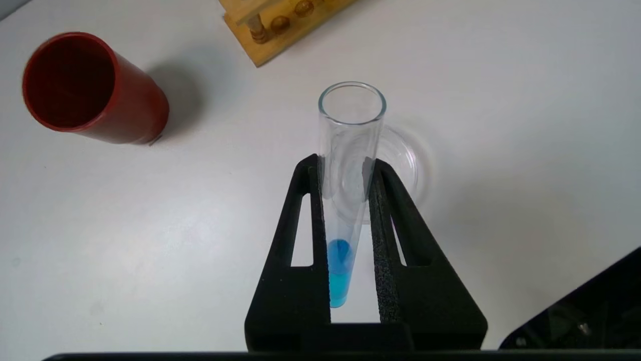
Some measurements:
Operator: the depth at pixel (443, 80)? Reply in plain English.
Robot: Pixel (443, 80) has a depth from the camera of 32.5 cm.
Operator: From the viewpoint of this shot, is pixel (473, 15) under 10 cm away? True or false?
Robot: False
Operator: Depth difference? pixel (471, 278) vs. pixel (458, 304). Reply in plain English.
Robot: The depth of pixel (471, 278) exceeds that of pixel (458, 304) by 23.5 cm.
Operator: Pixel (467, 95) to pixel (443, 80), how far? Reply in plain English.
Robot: Pixel (467, 95) and pixel (443, 80) are 2.7 cm apart.
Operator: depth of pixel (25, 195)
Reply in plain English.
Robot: Along the camera's viewing axis, pixel (25, 195) is 35.0 cm out.
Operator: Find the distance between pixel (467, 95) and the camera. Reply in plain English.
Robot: The camera depth at pixel (467, 95) is 32.2 cm.
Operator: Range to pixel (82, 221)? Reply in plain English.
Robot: Pixel (82, 221) appears at a camera distance of 34.2 cm.
